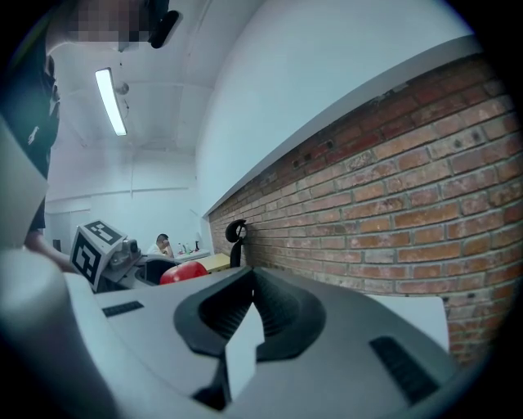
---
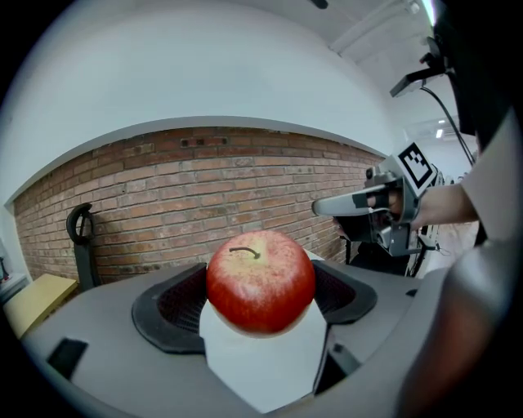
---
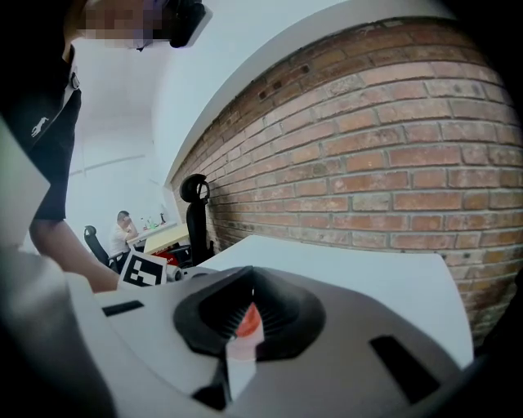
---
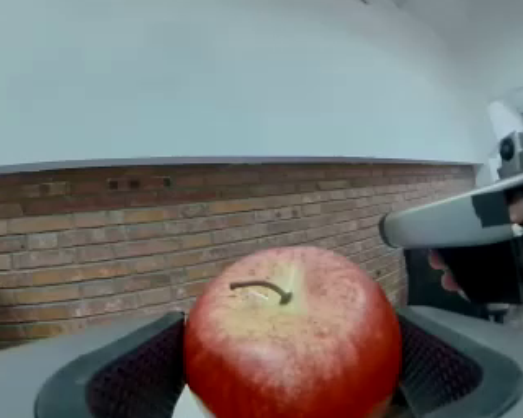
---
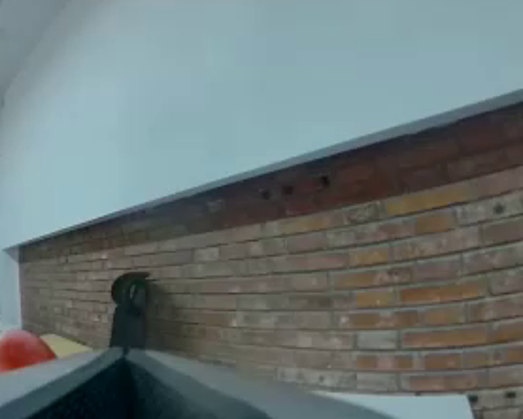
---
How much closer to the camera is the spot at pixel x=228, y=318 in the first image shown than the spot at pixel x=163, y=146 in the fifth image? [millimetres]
893 millimetres
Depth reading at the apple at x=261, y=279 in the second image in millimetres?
approximately 57 millimetres
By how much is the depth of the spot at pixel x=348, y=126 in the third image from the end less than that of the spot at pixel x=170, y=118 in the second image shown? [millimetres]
79 millimetres
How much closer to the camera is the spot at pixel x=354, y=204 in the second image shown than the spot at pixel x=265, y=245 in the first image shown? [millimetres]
700 millimetres
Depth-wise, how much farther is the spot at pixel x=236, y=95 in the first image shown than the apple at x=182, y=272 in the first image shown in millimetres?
approximately 606 millimetres
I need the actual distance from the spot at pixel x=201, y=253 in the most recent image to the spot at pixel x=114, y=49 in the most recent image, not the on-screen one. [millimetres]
approximately 1028 millimetres
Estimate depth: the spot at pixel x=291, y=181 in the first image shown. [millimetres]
approximately 626 millimetres
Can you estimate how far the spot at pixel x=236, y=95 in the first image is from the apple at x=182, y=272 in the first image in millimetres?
approximately 1144 millimetres
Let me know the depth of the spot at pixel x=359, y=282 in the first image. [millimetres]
approximately 359 millimetres
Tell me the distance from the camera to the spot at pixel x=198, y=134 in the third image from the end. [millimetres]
approximately 667 millimetres
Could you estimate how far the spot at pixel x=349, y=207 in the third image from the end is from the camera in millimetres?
approximately 323 millimetres
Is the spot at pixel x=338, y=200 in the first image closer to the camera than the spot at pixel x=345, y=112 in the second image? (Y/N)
Y
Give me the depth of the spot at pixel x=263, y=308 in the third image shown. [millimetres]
approximately 83 millimetres
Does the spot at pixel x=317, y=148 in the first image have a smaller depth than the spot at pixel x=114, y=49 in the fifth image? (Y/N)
Y
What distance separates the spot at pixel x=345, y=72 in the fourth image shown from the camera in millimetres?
approximately 1224 millimetres
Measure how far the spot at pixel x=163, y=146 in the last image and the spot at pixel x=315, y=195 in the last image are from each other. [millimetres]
approximately 536 millimetres
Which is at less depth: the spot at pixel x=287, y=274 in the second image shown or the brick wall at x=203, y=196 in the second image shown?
the spot at pixel x=287, y=274 in the second image shown
